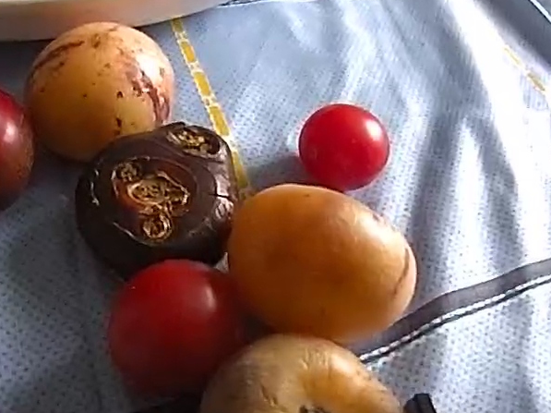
> Suppose the picture is mirrored left-to-right. Is the dark wrinkled fruit at <156, 199> then to the right or left of the small tomato at <345, 145>?
right
> When the small tomato at <345, 145> and the tan fruit at <101, 90> are slid together sideways, which edge of the tan fruit at <101, 90> makes contact, left or right?
right
> To approach the tan fruit at <101, 90>, should a gripper at the image's centre head left or right in the picture?
left
